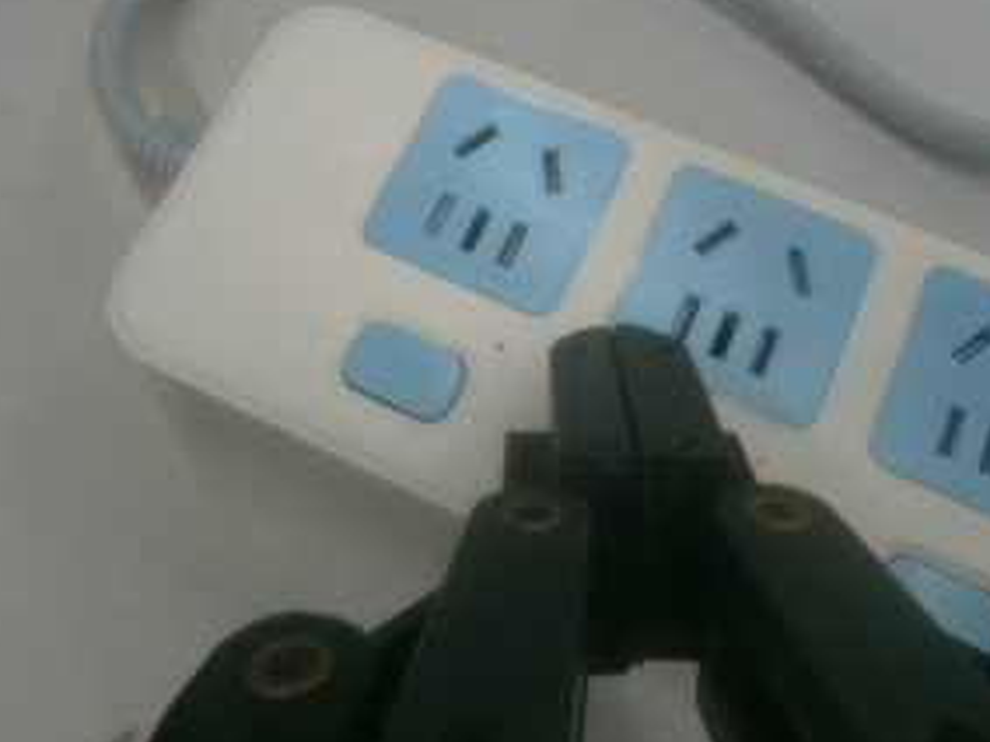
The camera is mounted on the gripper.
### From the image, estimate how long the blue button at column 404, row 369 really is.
~1.8 centimetres

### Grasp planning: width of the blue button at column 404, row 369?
~1.1 centimetres

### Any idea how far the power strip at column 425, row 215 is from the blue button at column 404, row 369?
~2.5 centimetres

